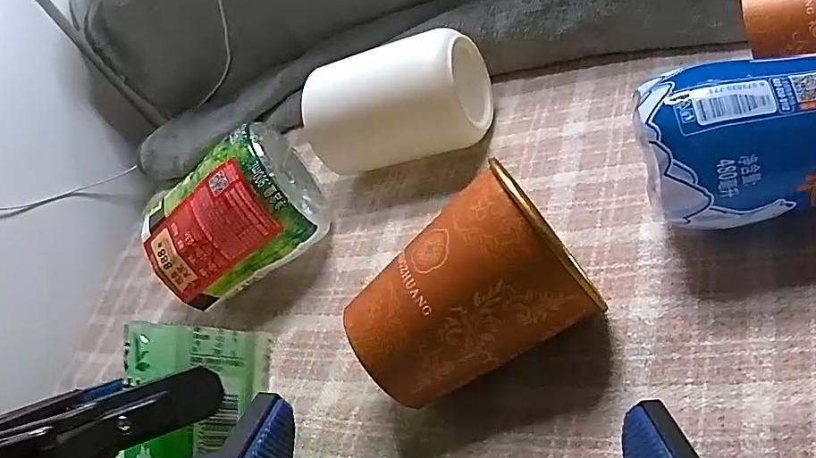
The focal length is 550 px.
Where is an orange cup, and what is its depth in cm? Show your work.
Location: (487, 280)
Edges: (414, 238), (505, 362)
Apparent size = sqrt((505 - 414)^2 + (362 - 238)^2) = 154 px
Real size: about 5.6 cm
Distance = focal length * real size / apparent size = 550 * 5.6 / 154 = 20.0 cm
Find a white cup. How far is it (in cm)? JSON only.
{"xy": [408, 99], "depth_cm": 28.4}
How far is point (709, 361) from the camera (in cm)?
18.4
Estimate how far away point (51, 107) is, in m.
0.465
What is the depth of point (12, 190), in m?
0.426
